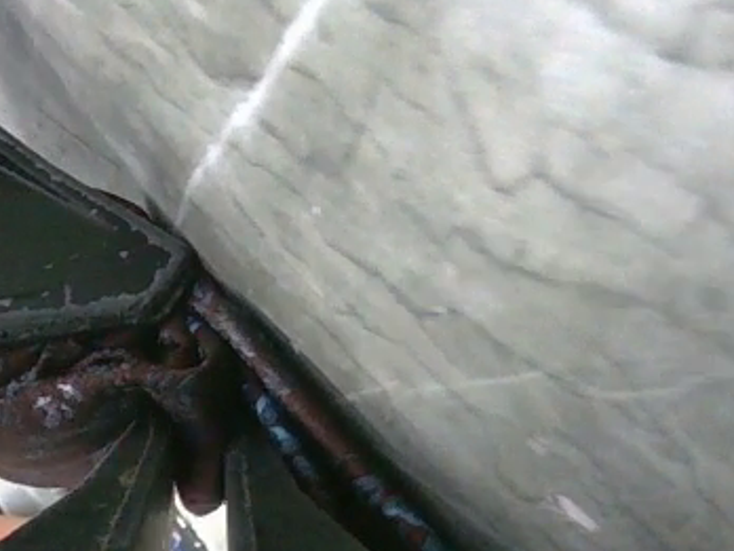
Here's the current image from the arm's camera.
Of the spot at pixel (64, 195) and the spot at pixel (357, 13), the one with the larger depth is the spot at pixel (64, 195).
The spot at pixel (15, 60) is more remote from the camera than the spot at pixel (239, 155) by 6 cm.
The distance from the camera to the spot at pixel (545, 480) is 9 cm.
